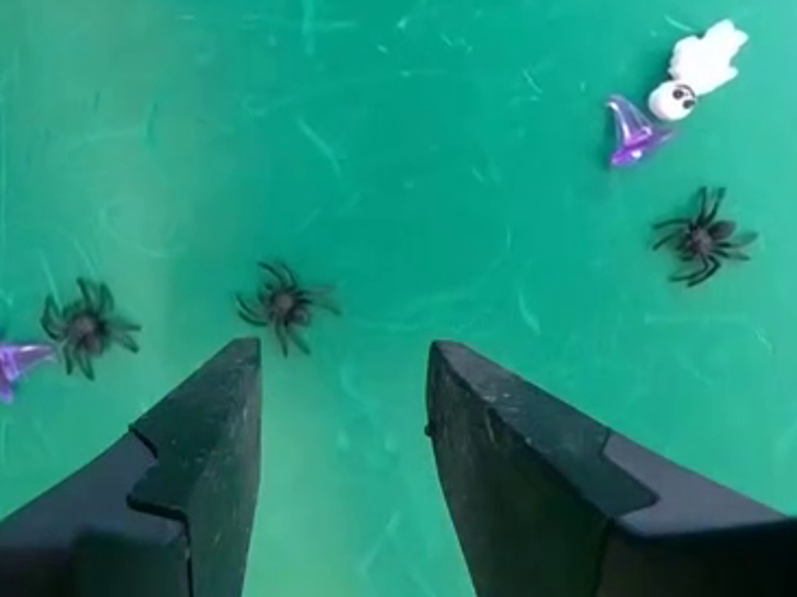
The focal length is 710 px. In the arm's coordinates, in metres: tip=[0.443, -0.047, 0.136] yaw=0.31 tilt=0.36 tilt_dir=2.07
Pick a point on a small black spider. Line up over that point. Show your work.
Small black spider: at (288, 303)
Where the gripper would land: (353, 315)
Gap right in the picture ~ -0.022 m
Gap up in the picture ~ 0.004 m
Picture right, in the arm's axes = (cos(yaw), sin(yaw)) = (cos(0.31), sin(0.31)) = (0.952, 0.305)
Picture up, in the arm's axes = (-sin(yaw), cos(yaw)) = (-0.305, 0.952)
Move = gap right * picture right + gap up * picture up = -0.022 * (0.952, 0.305) + 0.004 * (-0.305, 0.952) = (-0.022, -0.003) m
Goal = tip + move = (0.443, -0.047) + (-0.022, -0.003) = (0.421, -0.050) m
Distance to move = sqrt((-0.022)**2 + (-0.003)**2) = 0.022 m
Already lined up (within 0.02 m)? 0.022 >= 0.02, so no
